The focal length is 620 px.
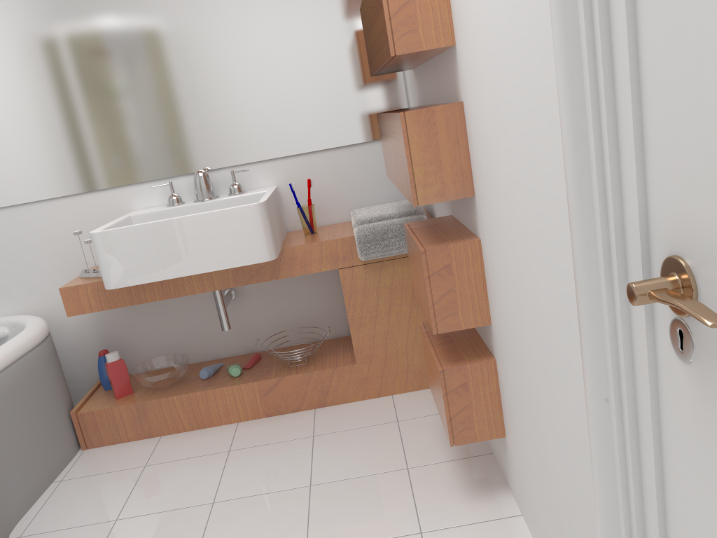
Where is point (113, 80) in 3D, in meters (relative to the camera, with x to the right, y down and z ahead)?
(-1.04, -0.79, 2.62)

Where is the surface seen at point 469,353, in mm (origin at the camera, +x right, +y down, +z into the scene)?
(325, 247, 1818)

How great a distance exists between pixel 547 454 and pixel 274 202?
1.53m

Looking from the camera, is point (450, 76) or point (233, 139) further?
point (233, 139)

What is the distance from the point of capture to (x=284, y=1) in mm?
2573

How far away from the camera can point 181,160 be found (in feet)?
8.90

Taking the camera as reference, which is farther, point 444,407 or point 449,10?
point 444,407

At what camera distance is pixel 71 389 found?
116 inches

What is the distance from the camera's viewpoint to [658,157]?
0.64 meters

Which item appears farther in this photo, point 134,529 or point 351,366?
point 351,366

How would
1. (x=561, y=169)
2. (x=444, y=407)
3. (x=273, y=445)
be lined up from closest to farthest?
(x=561, y=169) → (x=444, y=407) → (x=273, y=445)

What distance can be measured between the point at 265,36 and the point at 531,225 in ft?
6.02

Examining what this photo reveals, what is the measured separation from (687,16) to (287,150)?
2.27m

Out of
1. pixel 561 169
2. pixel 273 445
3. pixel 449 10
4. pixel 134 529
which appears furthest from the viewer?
pixel 273 445

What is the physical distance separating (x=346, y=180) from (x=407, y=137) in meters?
1.19

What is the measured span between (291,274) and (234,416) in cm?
67

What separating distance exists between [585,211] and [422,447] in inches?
63.0

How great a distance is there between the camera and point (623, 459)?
0.83m

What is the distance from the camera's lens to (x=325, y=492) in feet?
6.70

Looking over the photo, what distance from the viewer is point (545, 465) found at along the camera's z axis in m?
1.39

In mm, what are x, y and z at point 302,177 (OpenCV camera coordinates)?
(-247, -406, 2758)

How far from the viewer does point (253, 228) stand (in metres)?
2.25

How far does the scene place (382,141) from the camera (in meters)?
2.35
